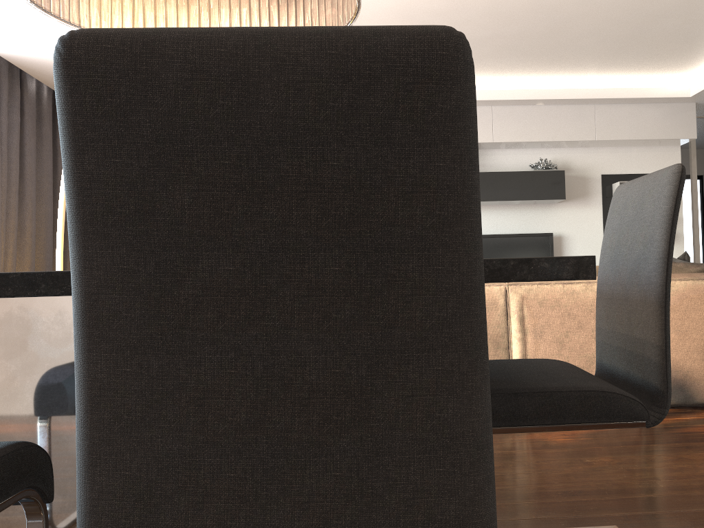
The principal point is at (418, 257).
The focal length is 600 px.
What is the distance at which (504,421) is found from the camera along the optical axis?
1.26 m

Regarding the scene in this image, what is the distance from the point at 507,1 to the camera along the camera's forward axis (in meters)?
4.44

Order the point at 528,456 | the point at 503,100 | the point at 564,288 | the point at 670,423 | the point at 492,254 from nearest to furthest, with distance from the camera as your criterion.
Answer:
the point at 528,456, the point at 670,423, the point at 564,288, the point at 503,100, the point at 492,254

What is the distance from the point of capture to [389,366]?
1.87 ft

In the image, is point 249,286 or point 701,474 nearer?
point 249,286

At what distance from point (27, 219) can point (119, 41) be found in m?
5.81

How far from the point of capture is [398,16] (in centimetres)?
465

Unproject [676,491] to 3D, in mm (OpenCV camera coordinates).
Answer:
(836, 757, 1958)

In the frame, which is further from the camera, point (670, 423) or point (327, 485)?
point (670, 423)

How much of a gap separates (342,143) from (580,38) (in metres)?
5.22

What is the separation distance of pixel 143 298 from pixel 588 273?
27.1 inches

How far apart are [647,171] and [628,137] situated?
62 cm

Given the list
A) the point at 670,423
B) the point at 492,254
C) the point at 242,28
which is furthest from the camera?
the point at 492,254

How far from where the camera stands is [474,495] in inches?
23.0

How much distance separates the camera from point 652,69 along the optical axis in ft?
20.0

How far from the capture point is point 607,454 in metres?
2.37

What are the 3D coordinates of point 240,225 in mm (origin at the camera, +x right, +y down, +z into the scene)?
(-160, -30, 546)

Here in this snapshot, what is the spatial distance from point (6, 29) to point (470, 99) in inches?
194

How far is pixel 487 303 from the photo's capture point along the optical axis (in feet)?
10.3

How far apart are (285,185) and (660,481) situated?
6.44 ft

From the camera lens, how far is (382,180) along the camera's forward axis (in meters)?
0.55

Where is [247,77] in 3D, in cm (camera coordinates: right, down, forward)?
(-15, -16, 52)
